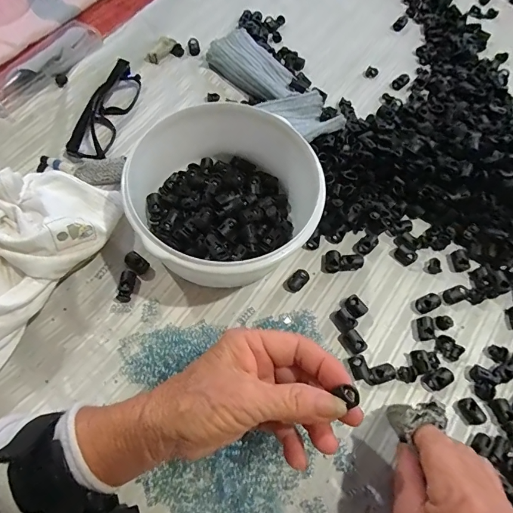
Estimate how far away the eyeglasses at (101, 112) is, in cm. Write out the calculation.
Opposite edges: (128, 61), (75, 158)
True span ≈ 12.1 cm
Apparent span = √((128 − 75)² + (158 − 61)²) = 111 px
Focal length ≈ 370 px
Depth = focal length × true span / apparent span = 370 × 12.1 / 111 = 40.3 cm
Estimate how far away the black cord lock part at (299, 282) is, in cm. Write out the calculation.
Opposite edges: (307, 271), (288, 290)
True span ≈ 2.5 cm
Apparent span = √((307 − 288)² + (290 − 271)²) = 27 px
Depth = focal length × true span / apparent span = 370 × 2.5 / 27 = 34.3 cm
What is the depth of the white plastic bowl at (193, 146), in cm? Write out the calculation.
Opposite edges: (121, 194), (325, 194)
True span ≈ 18.3 cm
Apparent span = 325 − 121 = 204 px
Depth = focal length × true span / apparent span = 370 × 18.3 / 204 = 33.2 cm
